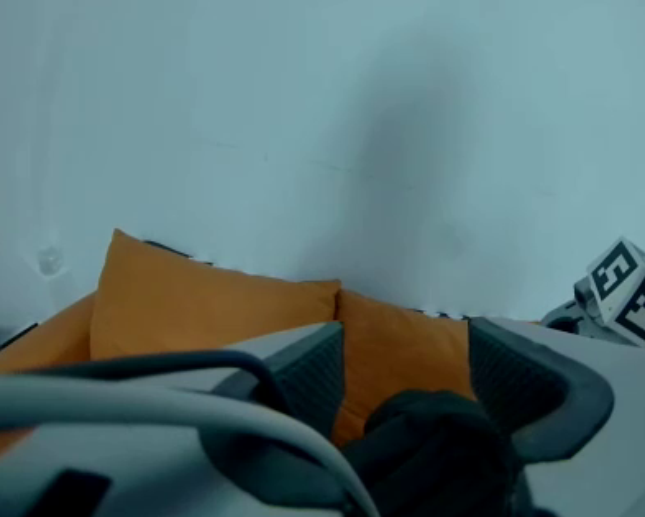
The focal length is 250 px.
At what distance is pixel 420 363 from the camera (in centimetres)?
43.6

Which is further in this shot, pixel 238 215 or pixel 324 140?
pixel 238 215

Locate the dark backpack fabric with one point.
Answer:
(434,481)

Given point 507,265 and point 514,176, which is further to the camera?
point 507,265

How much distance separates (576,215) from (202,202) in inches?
38.32

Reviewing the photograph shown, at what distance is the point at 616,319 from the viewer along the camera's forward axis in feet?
0.406

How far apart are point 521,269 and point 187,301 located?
2.499 feet

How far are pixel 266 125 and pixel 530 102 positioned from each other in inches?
24.58

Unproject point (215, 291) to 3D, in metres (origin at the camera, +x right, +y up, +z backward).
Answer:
(-0.204, -0.066, -0.494)

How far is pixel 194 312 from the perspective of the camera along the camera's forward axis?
0.485 m

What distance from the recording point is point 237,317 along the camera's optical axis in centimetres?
48.0

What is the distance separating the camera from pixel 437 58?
37.7 centimetres

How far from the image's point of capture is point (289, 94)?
465mm

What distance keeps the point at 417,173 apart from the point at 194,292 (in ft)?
1.677

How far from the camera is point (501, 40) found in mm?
321

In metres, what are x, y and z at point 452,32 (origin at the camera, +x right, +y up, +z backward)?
(0.253, 0.494, -0.345)

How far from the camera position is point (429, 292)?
0.572m
